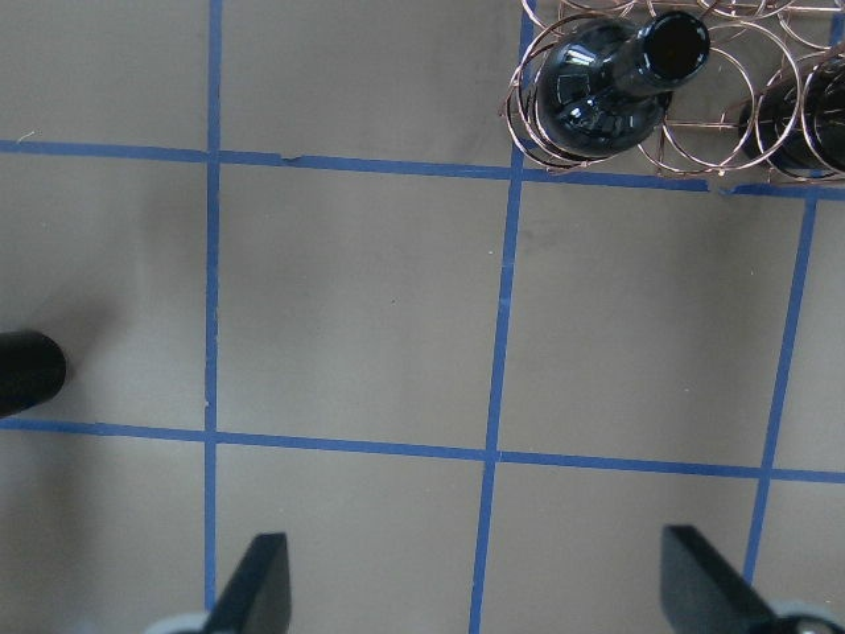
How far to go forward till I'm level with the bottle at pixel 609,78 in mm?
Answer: 138mm.
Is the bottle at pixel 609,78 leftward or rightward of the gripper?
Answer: Right.
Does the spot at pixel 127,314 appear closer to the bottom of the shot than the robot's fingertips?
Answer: No.
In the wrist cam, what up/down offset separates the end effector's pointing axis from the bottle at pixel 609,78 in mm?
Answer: 157mm up.
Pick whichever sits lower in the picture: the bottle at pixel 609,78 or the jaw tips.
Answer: The jaw tips.
